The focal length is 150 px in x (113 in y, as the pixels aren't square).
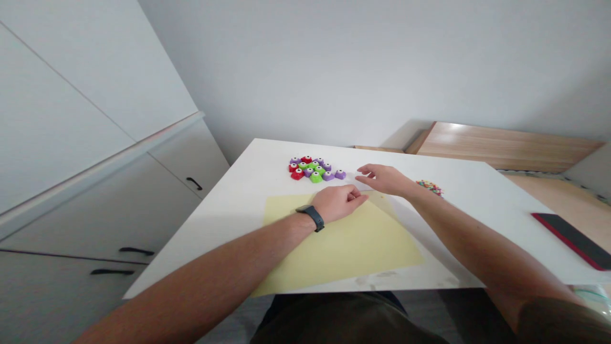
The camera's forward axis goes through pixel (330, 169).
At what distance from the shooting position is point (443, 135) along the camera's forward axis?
1.191 metres

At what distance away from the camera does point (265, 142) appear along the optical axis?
52.5 centimetres

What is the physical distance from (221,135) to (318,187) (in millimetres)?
889

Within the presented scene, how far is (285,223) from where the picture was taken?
24.3cm

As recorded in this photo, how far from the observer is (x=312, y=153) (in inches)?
19.58

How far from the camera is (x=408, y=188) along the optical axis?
0.294m

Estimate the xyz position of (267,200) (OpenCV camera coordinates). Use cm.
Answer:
(-14.6, 9.5, 34.2)

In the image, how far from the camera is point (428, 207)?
0.269m

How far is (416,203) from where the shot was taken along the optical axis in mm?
284

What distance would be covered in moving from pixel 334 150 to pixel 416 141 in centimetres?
82.1

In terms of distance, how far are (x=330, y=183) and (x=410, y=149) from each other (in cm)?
97.8

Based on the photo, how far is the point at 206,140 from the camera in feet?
2.562

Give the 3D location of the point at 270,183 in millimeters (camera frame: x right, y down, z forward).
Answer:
(-156, 48, 384)

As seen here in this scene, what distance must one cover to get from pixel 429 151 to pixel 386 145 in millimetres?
371

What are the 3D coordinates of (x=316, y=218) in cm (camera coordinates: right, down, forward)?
(-2.6, 11.6, 26.7)

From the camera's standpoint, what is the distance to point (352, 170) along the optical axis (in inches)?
18.53

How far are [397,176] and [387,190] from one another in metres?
0.043

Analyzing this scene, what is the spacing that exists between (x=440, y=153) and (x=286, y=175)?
4.277 ft
